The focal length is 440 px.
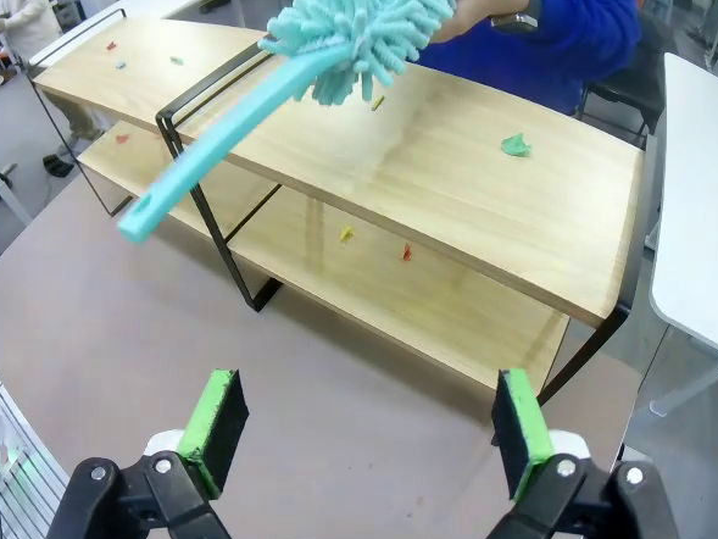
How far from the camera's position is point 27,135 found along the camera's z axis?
2721 mm

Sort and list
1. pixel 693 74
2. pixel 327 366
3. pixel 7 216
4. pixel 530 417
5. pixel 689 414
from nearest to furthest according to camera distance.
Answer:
1. pixel 530 417
2. pixel 327 366
3. pixel 693 74
4. pixel 689 414
5. pixel 7 216

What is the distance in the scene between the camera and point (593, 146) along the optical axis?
33.4 centimetres

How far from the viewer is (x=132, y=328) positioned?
652mm

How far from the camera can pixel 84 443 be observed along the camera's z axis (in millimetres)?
544

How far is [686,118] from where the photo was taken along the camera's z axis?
2.919 ft

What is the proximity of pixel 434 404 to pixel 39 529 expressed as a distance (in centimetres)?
77.7

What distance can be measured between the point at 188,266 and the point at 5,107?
4.27 metres

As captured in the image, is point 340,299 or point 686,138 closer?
point 340,299

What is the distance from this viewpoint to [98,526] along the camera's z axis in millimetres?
72

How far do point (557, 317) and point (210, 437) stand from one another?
41.9 centimetres

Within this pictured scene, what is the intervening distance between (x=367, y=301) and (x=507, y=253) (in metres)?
0.21

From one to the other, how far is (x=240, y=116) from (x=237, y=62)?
0.808 ft

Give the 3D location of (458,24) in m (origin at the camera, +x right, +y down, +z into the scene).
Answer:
(0.079, -0.192, 0.304)

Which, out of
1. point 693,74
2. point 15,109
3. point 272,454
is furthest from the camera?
point 15,109

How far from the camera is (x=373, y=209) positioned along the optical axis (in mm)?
309

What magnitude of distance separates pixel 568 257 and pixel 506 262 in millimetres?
45

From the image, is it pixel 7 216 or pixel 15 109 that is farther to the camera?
pixel 15 109

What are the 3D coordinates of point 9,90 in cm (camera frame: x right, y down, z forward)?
(-371.1, -189.7, 333.6)

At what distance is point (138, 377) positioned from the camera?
605mm

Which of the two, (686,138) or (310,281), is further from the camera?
(686,138)

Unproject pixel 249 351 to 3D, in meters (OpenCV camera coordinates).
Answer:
(-0.160, 0.120, 0.622)

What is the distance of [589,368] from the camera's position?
0.57 metres
